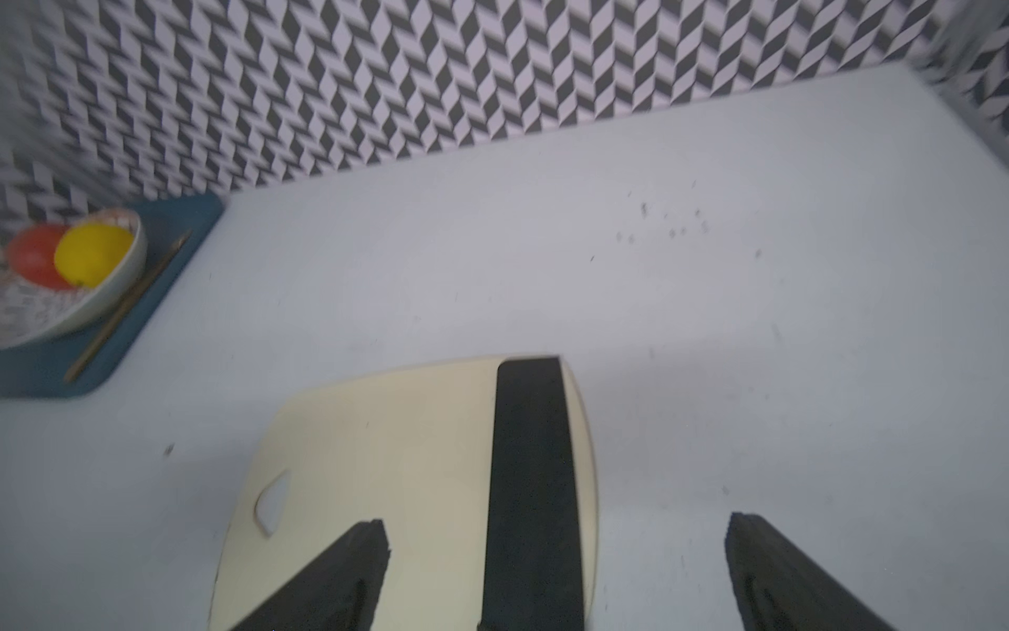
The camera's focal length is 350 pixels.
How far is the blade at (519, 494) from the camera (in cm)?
24.3
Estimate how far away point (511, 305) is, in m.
0.33
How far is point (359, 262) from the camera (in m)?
0.40
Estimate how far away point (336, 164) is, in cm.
52.2
